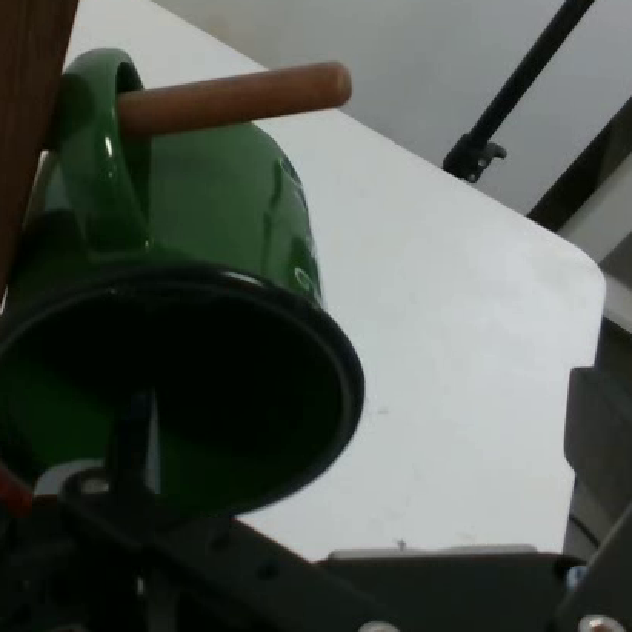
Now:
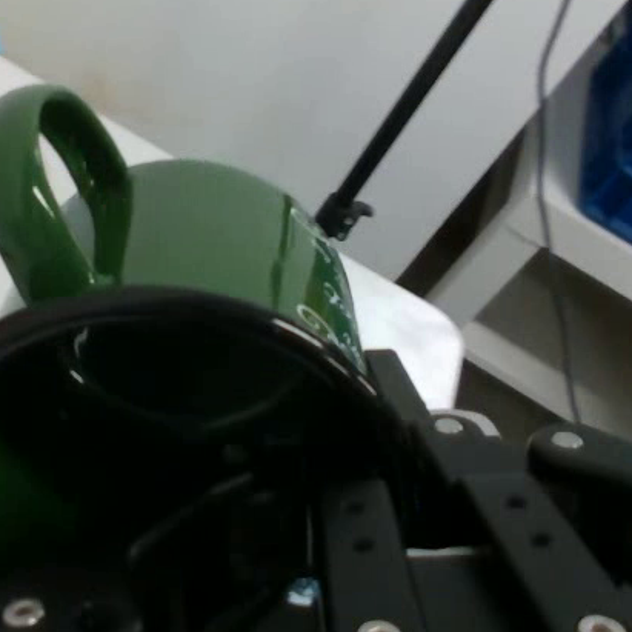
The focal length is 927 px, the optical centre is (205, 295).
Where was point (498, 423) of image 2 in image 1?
[615, 376]
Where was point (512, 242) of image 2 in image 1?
out of view
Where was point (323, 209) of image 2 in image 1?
[454, 150]
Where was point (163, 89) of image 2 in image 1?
[287, 34]
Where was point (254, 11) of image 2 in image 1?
out of view
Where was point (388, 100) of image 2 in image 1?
[519, 42]
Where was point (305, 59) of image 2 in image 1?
[434, 1]
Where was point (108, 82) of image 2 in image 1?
[232, 27]
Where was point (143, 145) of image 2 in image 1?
hidden
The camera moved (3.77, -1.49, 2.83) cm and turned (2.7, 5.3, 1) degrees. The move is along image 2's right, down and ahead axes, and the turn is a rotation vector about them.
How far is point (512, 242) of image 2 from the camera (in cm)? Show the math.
Match in image 1: out of view, so can't triangulate
Depth by eye ≈ 105.6 cm
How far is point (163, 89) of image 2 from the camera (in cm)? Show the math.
Match in image 1: (287, 34)
Lens distortion: small
Corrected for the turn = (287, 34) rotated by (-2.7, -5.3, -1) degrees = (196, 81)
Disparity in x = 196 − 163 = 33 px
Pixels from centre = 196 − 205 = -9 px
Depth = (focal length × move right − pixels from centre × move ahead) ÷ disparity = (927 × 3.77 − (-9) × 2.83) ÷ 33 = (3494.79 − (-25.47)) ÷ 33 = 3520.26 ÷ 33 = 106.7 cm
